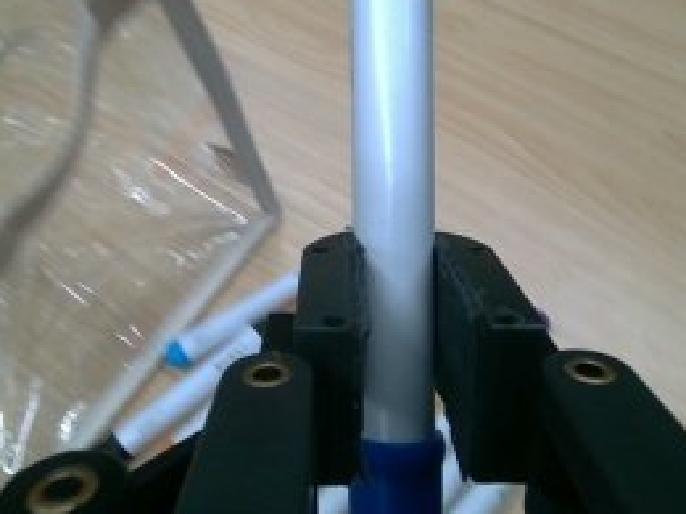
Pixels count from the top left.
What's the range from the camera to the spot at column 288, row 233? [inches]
Approx. 13.1 inches.

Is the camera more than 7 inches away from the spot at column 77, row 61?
Yes.

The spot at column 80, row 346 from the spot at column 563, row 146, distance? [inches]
Approx. 12.0 inches.

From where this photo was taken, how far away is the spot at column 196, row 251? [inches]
Approx. 12.9 inches.

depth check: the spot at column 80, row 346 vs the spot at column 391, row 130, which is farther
The spot at column 80, row 346.

